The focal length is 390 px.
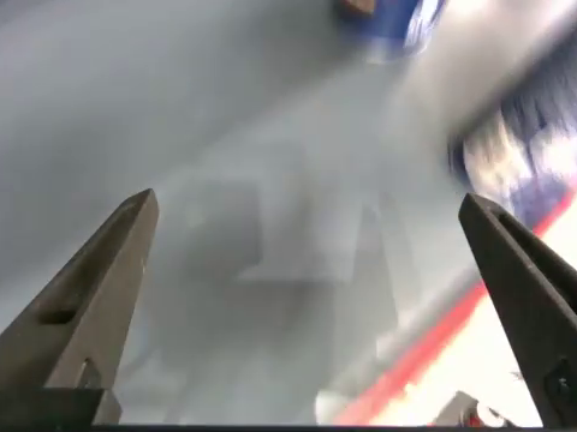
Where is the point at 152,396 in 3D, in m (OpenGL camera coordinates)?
(-0.058, -0.077, -0.165)

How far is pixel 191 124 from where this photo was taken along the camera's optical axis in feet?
0.704

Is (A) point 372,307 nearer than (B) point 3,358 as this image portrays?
No

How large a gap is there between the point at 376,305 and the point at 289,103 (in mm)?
119

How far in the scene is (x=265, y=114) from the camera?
219 millimetres

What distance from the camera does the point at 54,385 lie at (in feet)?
0.218

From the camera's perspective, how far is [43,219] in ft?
0.627

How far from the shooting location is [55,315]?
0.263ft

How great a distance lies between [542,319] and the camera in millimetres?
87

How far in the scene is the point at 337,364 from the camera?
0.173 metres

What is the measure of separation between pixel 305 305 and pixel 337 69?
13.9 cm

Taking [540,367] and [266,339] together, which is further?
[266,339]

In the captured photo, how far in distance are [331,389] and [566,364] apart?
0.354ft

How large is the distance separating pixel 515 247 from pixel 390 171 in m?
0.114

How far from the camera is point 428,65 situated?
0.775 feet

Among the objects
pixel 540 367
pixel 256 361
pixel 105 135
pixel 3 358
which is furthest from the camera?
pixel 105 135

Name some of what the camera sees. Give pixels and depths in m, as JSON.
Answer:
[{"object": "blue can", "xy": [391, 24], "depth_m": 0.234}]

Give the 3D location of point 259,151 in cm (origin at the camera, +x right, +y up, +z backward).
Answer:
(-1.6, 3.4, -21.0)
